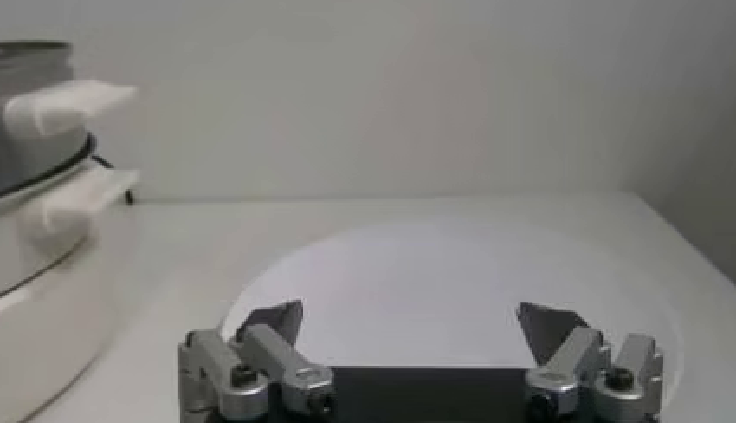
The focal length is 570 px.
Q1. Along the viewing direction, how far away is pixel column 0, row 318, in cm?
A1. It's roughly 33.4 centimeters from the lens.

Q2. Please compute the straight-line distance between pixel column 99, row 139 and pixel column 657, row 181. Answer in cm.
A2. 68.9 centimeters or so.

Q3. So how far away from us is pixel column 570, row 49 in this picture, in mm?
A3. Pixel column 570, row 49 sits about 626 millimeters away.

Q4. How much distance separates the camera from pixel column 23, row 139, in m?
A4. 0.326 meters or so.

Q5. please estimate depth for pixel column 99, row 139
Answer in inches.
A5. It's roughly 28.0 inches from the lens.

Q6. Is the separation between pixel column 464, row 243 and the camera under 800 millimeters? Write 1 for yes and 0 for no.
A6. 1

